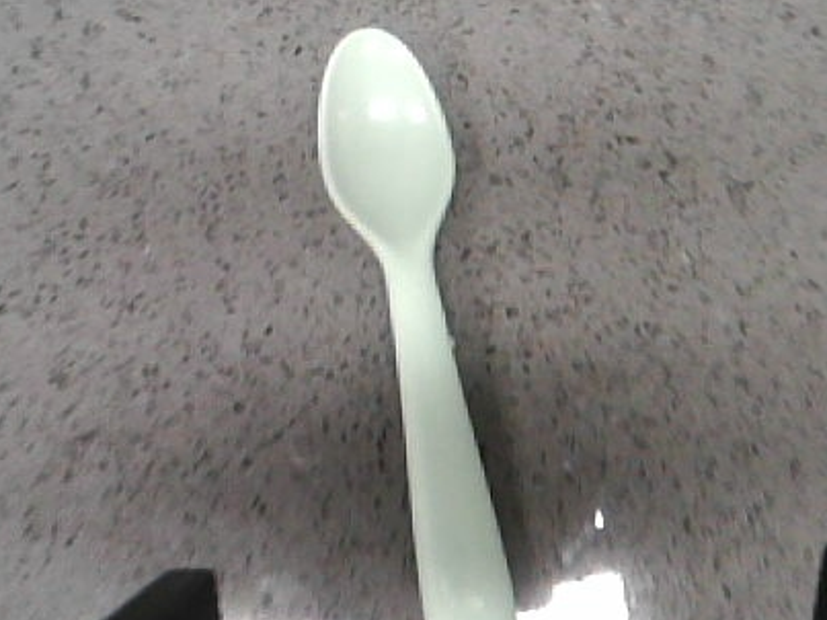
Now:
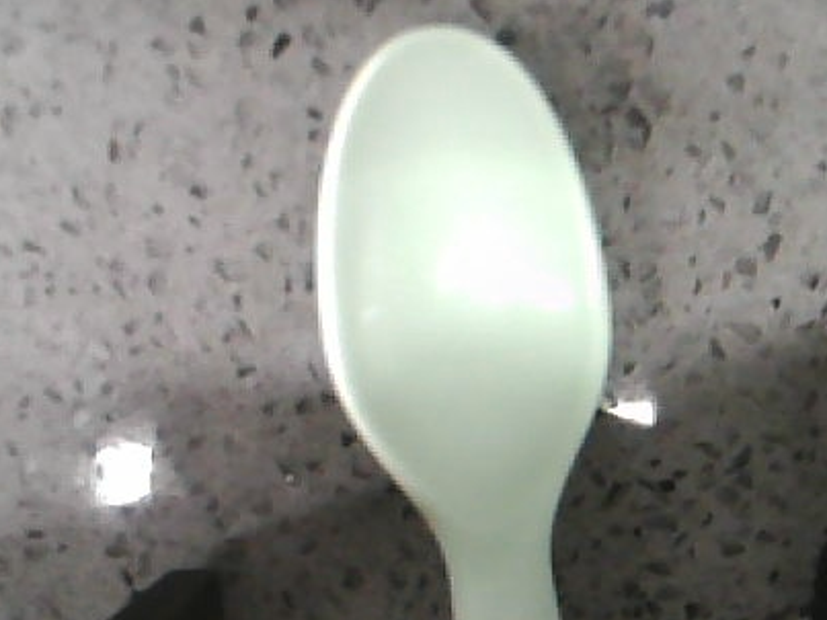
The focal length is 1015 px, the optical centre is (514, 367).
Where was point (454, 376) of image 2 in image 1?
[383, 182]
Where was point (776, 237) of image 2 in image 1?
[532, 131]
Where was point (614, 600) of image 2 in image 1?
[469, 306]
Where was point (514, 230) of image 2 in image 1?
[406, 117]
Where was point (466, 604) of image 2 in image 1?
[394, 291]
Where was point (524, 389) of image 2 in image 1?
[415, 188]
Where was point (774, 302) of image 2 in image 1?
[534, 161]
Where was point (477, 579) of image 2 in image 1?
[398, 278]
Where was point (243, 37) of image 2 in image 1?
[281, 50]
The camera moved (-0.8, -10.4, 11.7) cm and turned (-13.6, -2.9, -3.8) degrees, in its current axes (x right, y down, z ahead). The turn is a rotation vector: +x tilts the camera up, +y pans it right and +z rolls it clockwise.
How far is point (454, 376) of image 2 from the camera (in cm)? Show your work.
Match in image 1: (383, 182)
Lens distortion: small
Corrected for the turn = (383, 182) rotated by (13.6, 2.9, 3.8) degrees = (449, -89)
Parallax in y = -89 - 376 = -465 px
Pixels from centre = -89 - 367 = -456 px
Depth = (focal length * move down - pixels from centre * move ahead) / parallax = (1015 * (-10.4) - (-456) * 11.7) / (-465) = (-10556 - (-5335.2)) / (-465) = -5220.8 / (-465) = 11.2 cm
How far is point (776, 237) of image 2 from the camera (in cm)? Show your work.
Match in image 1: (532, 131)
Lens distortion: small
Corrected for the turn = (532, 131) rotated by (13.6, 2.9, 3.8) degrees = (613, -140)
Parallax in y = -140 - 237 = -377 px
Pixels from centre = -140 - 367 = -507 px
Depth = (focal length * move down - pixels from centre * move ahead) / parallax = (1015 * (-10.4) - (-507) * 11.7) / (-377) = (-10556 - (-5931.9)) / (-377) = -4624.1 / (-377) = 12.3 cm
